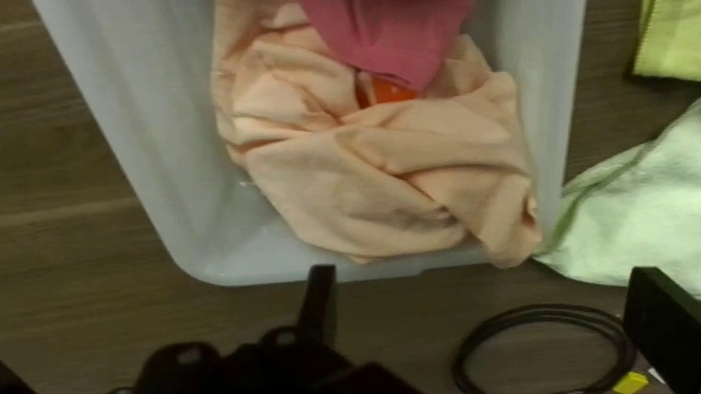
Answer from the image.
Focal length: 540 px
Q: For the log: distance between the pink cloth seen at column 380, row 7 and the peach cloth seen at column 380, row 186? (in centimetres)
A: roughly 11.4 centimeters
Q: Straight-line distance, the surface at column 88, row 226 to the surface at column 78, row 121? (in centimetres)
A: roughly 11.5 centimeters
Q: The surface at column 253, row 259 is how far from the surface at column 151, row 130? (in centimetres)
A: roughly 11.6 centimeters
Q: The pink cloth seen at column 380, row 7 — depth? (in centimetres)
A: roughly 34.6 centimeters
